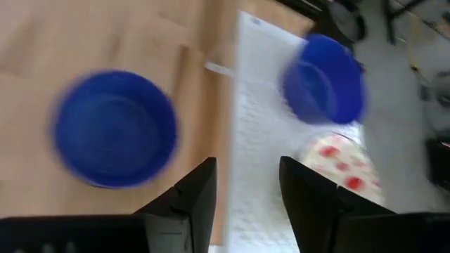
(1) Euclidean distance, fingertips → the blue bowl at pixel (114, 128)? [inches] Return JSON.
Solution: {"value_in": 7.8}
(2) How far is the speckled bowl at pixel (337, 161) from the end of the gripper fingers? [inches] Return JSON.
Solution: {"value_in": 7.2}
